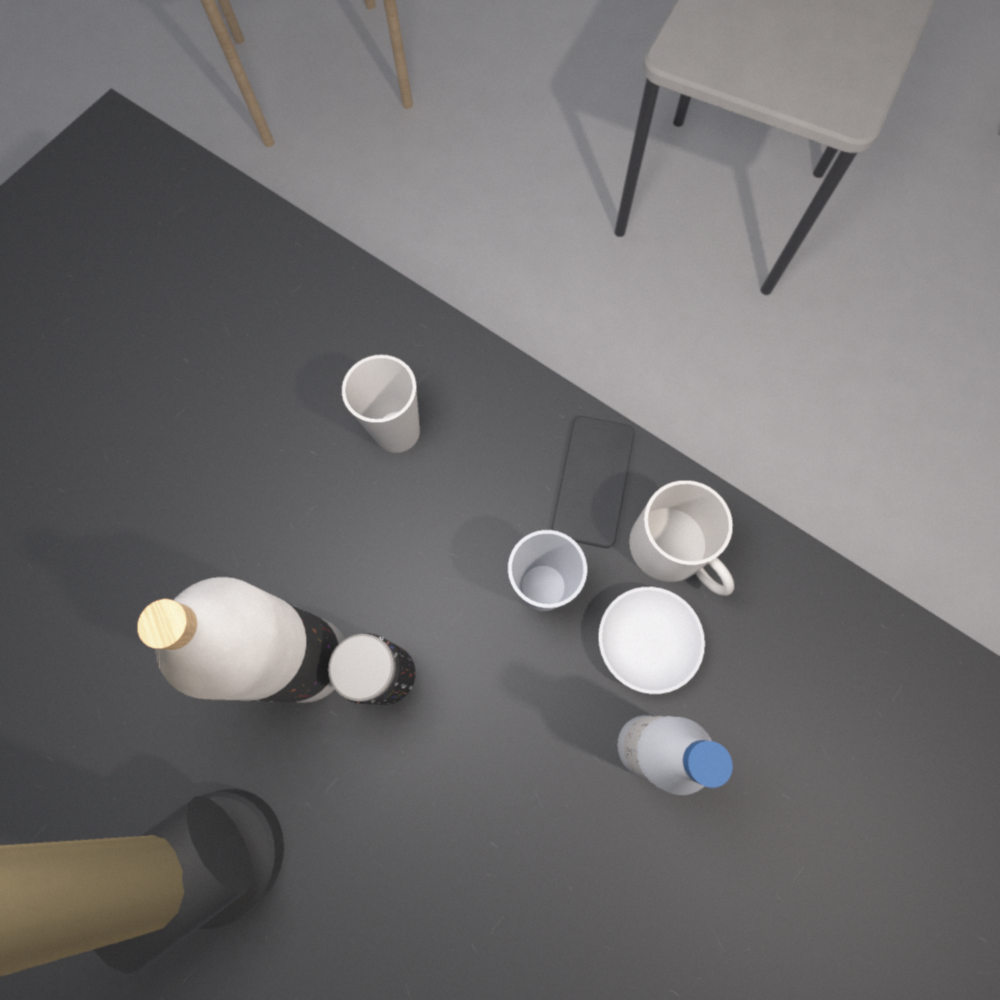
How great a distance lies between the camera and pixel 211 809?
0.58 metres

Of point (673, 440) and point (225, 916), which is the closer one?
point (225, 916)

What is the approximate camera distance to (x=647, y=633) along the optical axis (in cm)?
71.6

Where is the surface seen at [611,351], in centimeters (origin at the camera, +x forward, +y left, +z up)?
(158.0, -26.0, 34.6)

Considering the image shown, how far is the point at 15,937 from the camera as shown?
365mm

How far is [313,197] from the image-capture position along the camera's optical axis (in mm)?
1727

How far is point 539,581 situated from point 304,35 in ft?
6.23

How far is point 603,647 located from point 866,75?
1.19 m

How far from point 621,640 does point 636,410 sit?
0.91m

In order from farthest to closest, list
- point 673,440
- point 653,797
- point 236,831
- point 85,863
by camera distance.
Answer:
point 673,440, point 653,797, point 236,831, point 85,863

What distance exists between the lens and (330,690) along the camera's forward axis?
69.9cm

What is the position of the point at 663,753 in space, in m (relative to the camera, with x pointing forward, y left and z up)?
(0.527, -0.127, -0.197)

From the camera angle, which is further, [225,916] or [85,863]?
[225,916]

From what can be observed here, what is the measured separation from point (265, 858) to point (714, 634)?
1.617 ft

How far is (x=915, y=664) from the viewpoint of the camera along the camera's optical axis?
70.5 cm

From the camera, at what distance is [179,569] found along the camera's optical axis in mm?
751

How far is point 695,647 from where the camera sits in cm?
69.3
